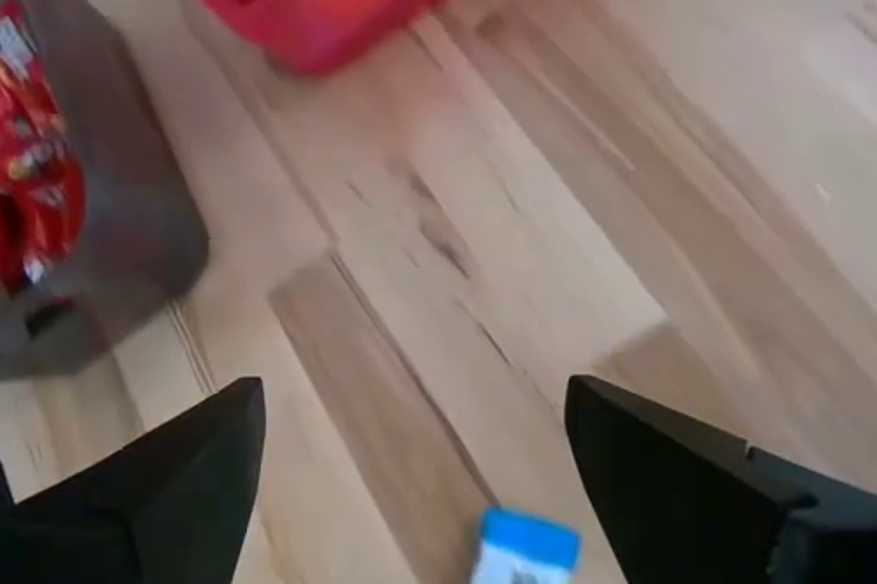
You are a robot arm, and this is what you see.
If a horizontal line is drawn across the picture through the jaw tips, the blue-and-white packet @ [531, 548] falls below it.
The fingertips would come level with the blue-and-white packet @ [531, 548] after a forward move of 6.1 centimetres.
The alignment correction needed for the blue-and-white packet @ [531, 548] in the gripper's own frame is 4.7 centimetres to the right and 9.6 centimetres down.
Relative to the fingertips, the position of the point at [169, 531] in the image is lower.
